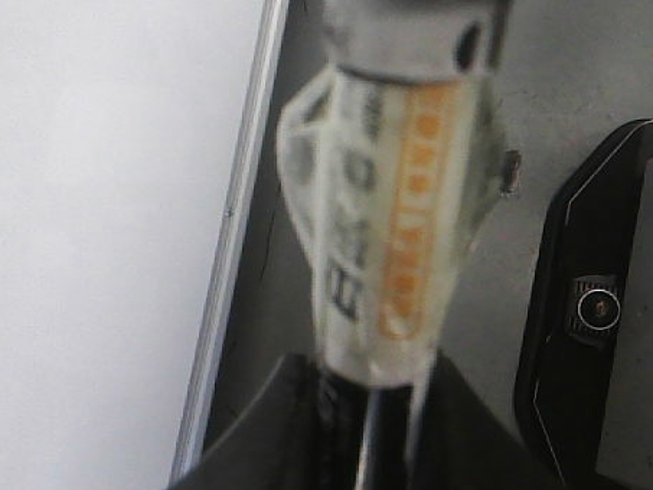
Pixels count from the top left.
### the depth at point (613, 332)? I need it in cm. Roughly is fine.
82

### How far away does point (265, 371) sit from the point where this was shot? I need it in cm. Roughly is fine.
111

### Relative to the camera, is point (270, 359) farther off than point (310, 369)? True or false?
true

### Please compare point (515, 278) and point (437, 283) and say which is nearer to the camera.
point (437, 283)

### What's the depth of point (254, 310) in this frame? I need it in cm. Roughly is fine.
112

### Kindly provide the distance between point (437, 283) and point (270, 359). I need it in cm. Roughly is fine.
105

